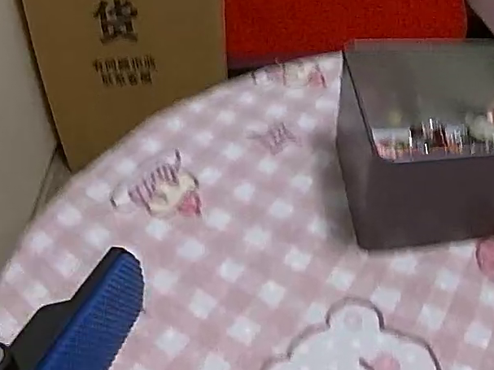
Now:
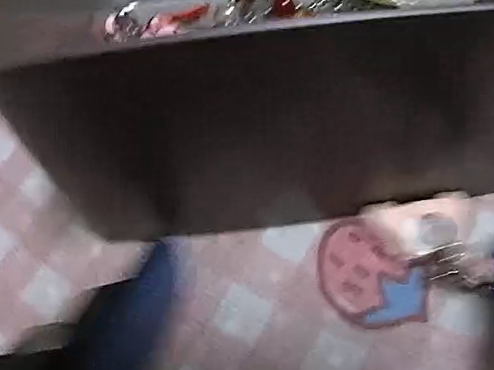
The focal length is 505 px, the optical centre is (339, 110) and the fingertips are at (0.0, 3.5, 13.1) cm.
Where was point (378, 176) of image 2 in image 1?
out of view
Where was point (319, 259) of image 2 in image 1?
[476, 255]
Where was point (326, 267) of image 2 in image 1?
[480, 259]
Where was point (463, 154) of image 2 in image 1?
out of view
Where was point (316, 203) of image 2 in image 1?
[475, 229]
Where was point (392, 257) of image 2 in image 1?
out of view
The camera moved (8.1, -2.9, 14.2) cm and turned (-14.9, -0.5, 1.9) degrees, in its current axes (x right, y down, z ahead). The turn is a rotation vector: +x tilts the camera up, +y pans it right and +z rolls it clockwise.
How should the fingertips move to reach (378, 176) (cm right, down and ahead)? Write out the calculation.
Same point in image 1: out of view, so can't triangulate
Depth ≈ 11.4 cm
Right of the camera = (x − centre x) × depth / focal length = (378 − 339) × 11.4 / 505 = 0.9 cm
Down from the camera = (y − centre y) × depth / focal length = (176 − 110) × 11.4 / 505 = 1.5 cm
Offset = (right, down, depth) − fingertips = (0.9, 1.5, 11.4) − (0.0, 3.5, 13.1) = (0.9, -2.0, -1.7) cm
Would the fingertips close on that exact spot? no
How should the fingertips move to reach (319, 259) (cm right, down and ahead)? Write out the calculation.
Same point in image 1: (476, 255)
Lens distortion: too large to triangulate
Depth ≈ 12.1 cm
Right of the camera = (x − centre x) × depth / focal length = (319 − 339) × 12.1 / 505 = -0.5 cm
Down from the camera = (y − centre y) × depth / focal length = (259 − 110) × 12.1 / 505 = 3.6 cm
Offset = (right, down, depth) − fingertips = (-0.5, 3.6, 12.1) − (0.0, 3.5, 13.1) = (-0.5, 0.1, -1.0) cm
Would the fingertips close on that exact spot? yes
